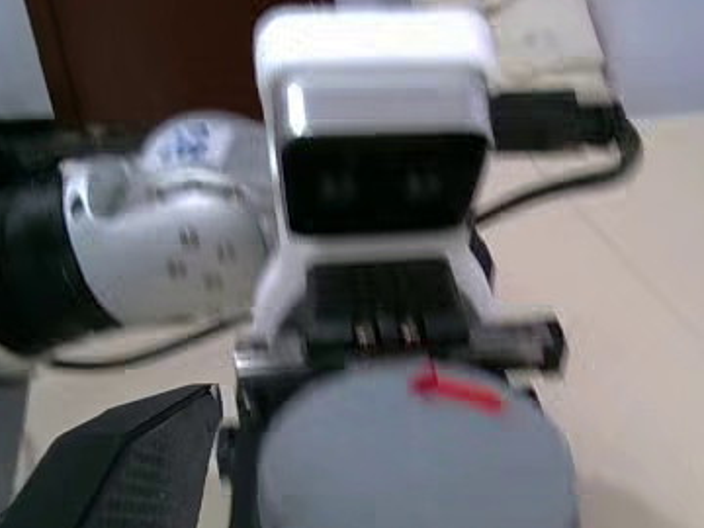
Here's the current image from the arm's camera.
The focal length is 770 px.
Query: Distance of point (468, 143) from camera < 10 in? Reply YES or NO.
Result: YES
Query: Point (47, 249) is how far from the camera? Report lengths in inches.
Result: 10.0 in
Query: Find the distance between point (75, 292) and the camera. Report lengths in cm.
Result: 25.8 cm
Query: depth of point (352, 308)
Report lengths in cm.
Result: 17.7 cm
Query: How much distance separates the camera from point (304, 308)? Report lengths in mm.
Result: 185 mm
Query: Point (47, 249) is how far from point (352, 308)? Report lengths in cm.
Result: 12.3 cm
